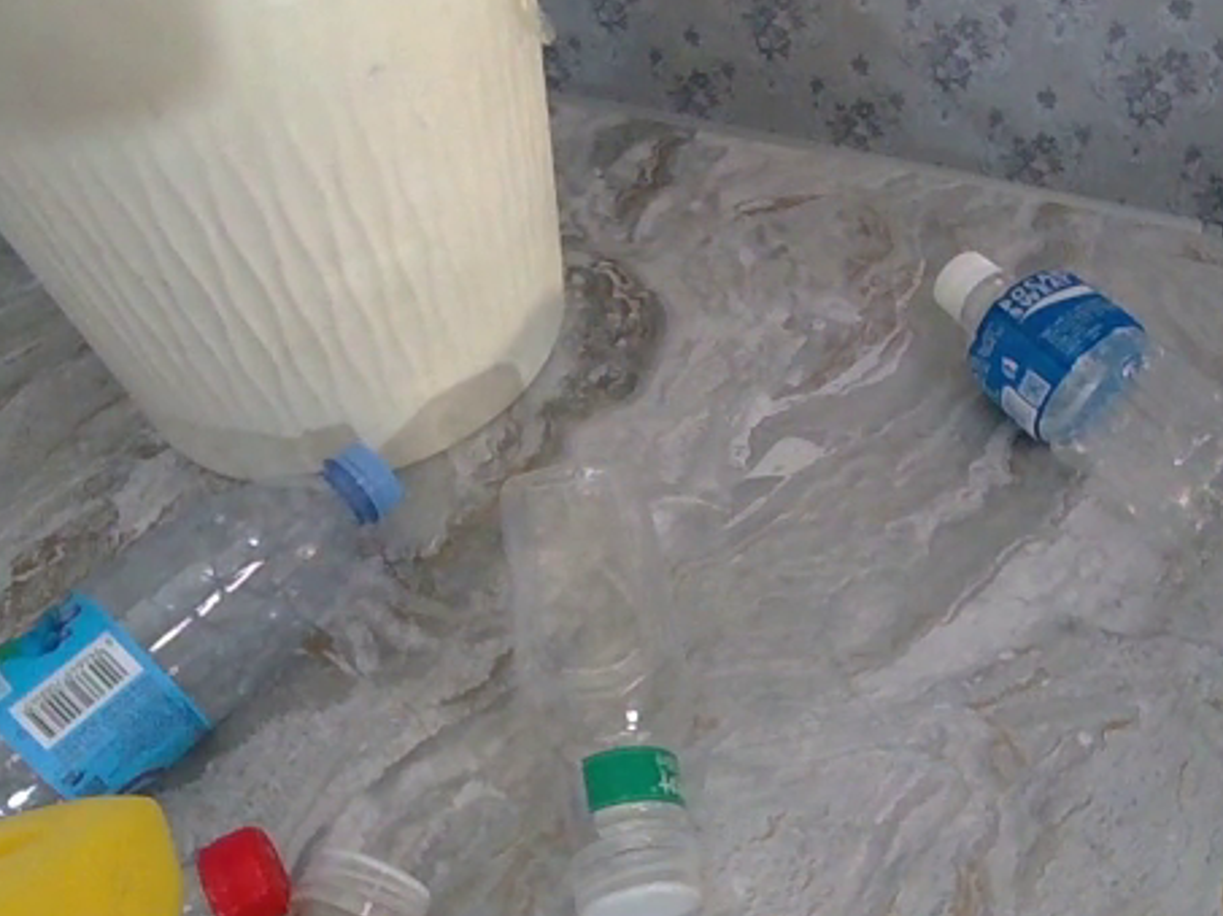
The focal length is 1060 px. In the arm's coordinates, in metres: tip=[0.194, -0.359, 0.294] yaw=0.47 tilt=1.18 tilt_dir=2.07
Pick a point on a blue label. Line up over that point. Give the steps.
Blue label: pixel (130, 663)
Going straight down, the gripper lands: below the image
Gap right in the image ≈ -0.205 m
Gap up in the image ≈ 0.151 m
Image right, in the arm's axes = (cos(yaw), sin(yaw)) = (cos(0.47), sin(0.47)) = (0.892, 0.453)
Image up, in the arm's axes = (-sin(yaw), cos(yaw)) = (-0.453, 0.892)
Move = gap right · image right + gap up · image up = -0.205 · (0.892, 0.453) + 0.151 · (-0.453, 0.892) = (-0.251, 0.042) m
Goal = tip + move = (0.194, -0.359) + (-0.251, 0.042) = (-0.057, -0.317) m
Length of the move = √((-0.251)² + 0.042²) = 0.254 m
Already lined up (within 0.02 m)? 0.254 ≥ 0.02, so no
